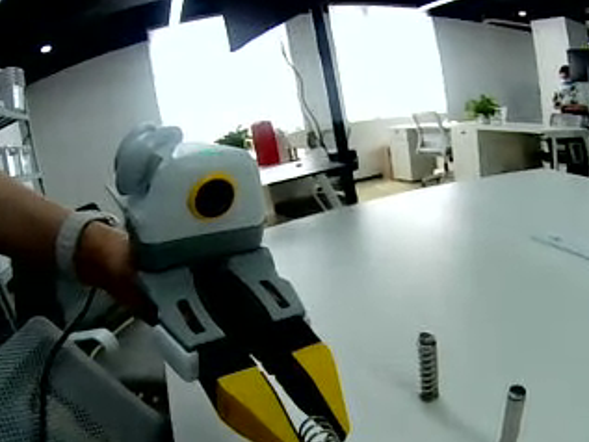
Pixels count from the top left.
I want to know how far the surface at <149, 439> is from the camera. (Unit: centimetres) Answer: approx. 28.9 centimetres
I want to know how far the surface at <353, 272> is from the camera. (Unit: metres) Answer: approx. 0.554 metres
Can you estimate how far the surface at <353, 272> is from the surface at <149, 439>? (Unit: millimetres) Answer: approx. 359 millimetres
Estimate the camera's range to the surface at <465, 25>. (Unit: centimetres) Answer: approx. 485.5 centimetres
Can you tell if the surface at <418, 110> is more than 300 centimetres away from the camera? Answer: yes
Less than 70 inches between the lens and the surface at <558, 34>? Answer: no
